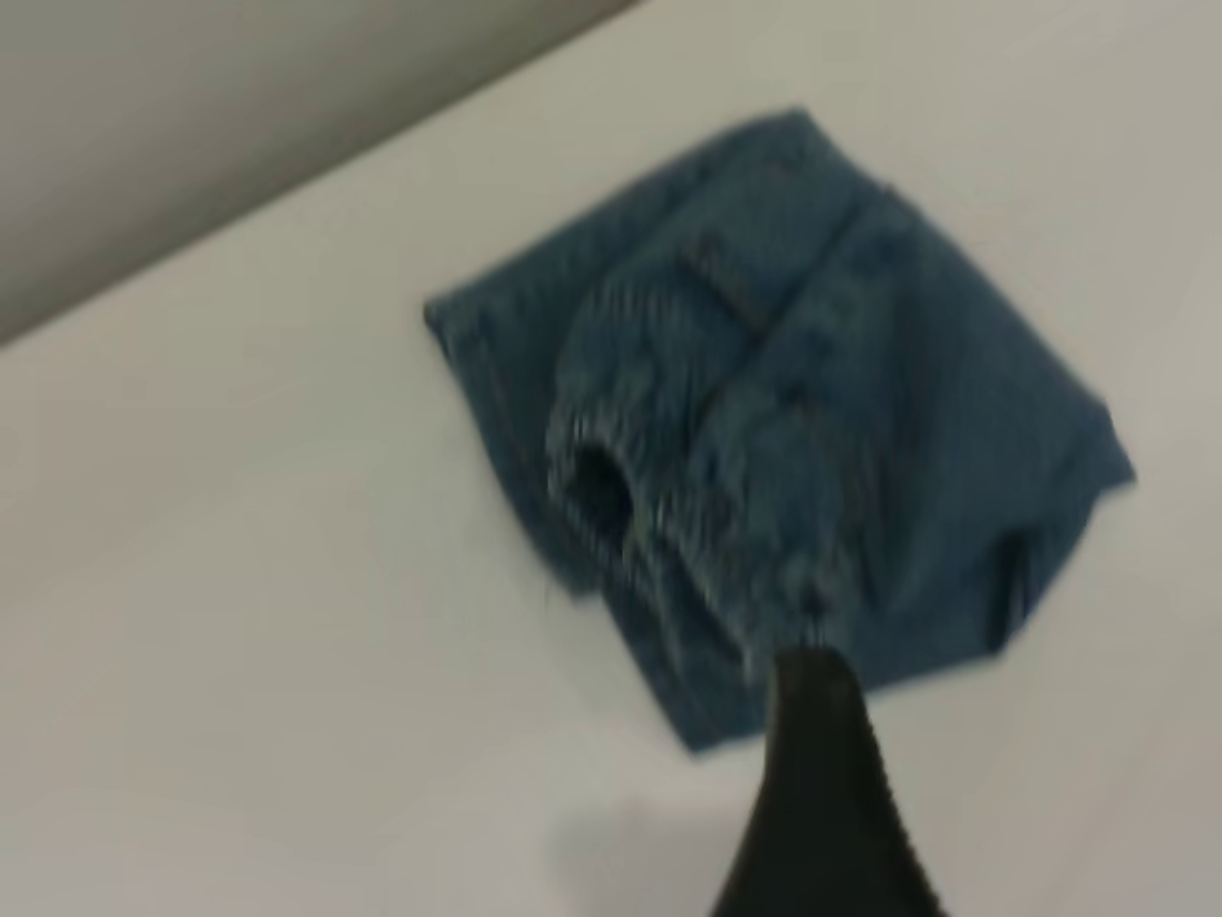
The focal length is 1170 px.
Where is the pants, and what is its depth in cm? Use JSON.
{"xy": [783, 402], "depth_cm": 59.0}
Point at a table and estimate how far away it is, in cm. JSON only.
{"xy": [230, 631], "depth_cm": 59.1}
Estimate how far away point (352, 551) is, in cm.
60.4
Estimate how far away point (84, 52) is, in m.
0.567
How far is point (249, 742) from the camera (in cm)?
57.3
